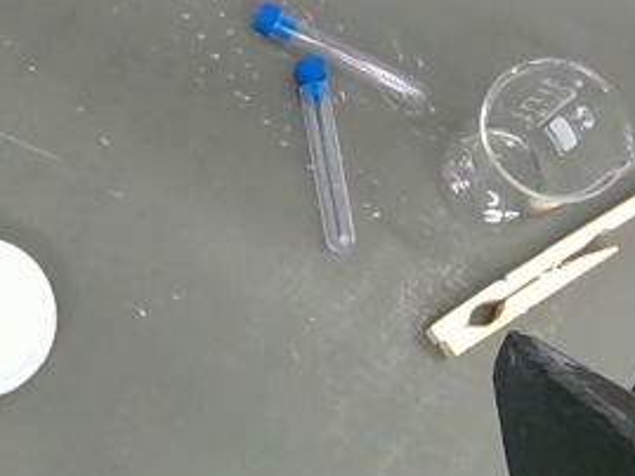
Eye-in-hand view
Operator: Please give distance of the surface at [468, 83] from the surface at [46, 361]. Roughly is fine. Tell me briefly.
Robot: Best guess: 9 inches.
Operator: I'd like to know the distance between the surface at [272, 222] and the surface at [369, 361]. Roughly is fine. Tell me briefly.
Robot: Estimated: 3 inches.
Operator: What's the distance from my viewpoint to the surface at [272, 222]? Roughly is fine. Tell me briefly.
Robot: Around 16 inches.
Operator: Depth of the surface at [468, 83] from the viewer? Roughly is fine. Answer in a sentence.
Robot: It's roughly 17 inches from the lens.
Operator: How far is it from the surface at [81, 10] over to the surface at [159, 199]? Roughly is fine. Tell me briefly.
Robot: Just about 4 inches.
